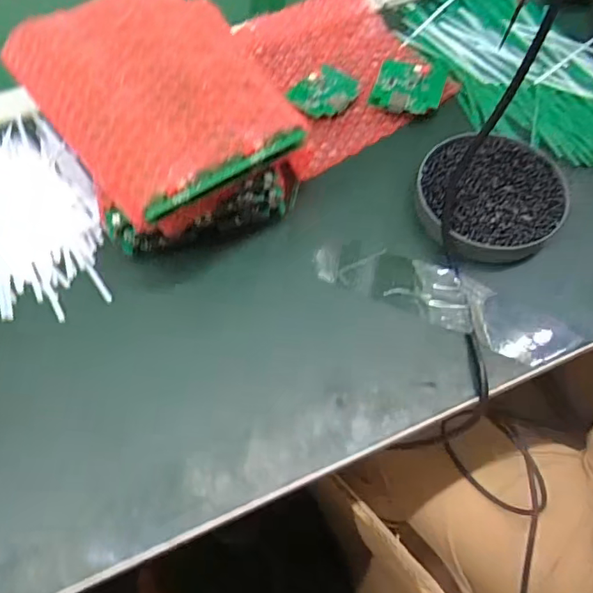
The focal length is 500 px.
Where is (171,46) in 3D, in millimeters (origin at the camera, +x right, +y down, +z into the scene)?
(-94, -188, 380)

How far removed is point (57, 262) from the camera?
388mm

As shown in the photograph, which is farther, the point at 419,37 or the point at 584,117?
the point at 419,37

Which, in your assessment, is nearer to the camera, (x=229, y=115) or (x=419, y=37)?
(x=229, y=115)

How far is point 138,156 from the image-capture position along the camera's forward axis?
0.32m

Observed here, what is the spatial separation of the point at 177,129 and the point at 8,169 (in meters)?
0.20

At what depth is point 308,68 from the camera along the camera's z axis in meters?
0.49

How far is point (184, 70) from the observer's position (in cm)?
36.4

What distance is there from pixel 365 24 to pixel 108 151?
12.93 inches

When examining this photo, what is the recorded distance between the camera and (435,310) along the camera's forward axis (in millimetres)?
370

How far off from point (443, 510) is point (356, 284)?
27.6cm

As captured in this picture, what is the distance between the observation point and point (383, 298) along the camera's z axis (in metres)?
0.38

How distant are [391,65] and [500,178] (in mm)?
159

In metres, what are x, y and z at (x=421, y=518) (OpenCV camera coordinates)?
(0.129, 0.229, 0.522)

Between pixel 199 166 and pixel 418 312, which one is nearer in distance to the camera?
pixel 199 166

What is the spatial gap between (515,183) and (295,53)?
25.2 cm

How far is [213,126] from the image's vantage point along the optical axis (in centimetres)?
34.0

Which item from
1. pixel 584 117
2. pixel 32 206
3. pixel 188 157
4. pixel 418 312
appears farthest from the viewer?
pixel 584 117

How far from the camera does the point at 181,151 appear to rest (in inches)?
12.90

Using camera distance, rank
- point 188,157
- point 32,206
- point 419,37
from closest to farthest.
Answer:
1. point 188,157
2. point 32,206
3. point 419,37

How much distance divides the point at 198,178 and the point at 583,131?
1.150ft

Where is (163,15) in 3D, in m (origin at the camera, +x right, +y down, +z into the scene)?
(-0.104, -0.220, 0.396)

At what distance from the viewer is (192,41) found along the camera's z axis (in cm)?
38.6
